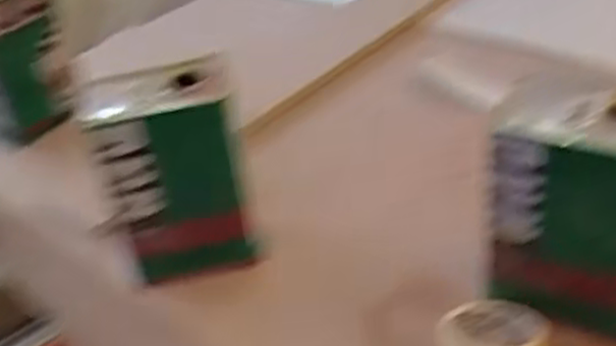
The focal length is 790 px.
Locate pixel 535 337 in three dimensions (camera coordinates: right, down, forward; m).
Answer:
(0.216, 0.157, 0.745)

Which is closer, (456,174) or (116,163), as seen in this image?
(116,163)

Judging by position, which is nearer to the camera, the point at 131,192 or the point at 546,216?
the point at 546,216

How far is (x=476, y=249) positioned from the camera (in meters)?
1.073

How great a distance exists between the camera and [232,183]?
0.878 meters

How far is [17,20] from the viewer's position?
116.3cm

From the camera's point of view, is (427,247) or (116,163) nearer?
(116,163)

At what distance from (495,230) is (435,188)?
0.287m

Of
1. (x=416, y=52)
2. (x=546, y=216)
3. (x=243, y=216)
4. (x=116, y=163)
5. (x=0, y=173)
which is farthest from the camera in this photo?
(x=416, y=52)

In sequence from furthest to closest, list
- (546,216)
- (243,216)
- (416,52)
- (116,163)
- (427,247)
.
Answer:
(416,52)
(427,247)
(243,216)
(116,163)
(546,216)

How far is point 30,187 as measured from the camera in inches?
46.77

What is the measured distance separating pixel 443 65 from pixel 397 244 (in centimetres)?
34.4

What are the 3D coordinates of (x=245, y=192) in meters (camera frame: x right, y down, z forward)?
(-0.070, 0.023, 0.896)

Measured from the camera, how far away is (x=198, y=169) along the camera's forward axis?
84.7 cm

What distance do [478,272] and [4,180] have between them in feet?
2.314

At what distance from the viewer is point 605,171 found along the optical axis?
664 mm

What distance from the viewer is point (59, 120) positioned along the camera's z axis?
1.129m

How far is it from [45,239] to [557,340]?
0.803 metres

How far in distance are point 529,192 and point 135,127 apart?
0.385 meters

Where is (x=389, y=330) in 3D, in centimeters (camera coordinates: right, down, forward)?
(8.3, 16.0, 80.0)

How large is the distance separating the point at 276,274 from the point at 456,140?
313mm

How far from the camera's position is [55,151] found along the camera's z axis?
115.8 centimetres

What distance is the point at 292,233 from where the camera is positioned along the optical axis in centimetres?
96.2
